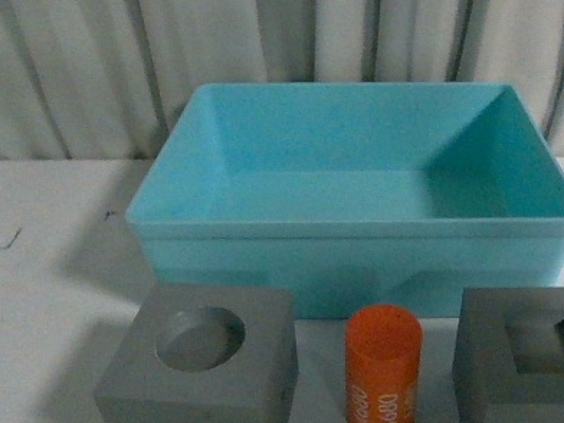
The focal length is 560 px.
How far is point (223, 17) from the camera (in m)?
0.515
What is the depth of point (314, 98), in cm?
54.6
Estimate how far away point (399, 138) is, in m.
0.562
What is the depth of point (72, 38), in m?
0.556
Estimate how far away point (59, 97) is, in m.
0.590
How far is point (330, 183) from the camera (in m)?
0.540
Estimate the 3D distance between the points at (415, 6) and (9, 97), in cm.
43.0
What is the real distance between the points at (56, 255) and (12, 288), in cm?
5.0
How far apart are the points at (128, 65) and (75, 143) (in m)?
0.153
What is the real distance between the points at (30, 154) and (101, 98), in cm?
11.8
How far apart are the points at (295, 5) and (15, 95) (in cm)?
30.8
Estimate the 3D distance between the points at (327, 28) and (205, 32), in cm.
11.6
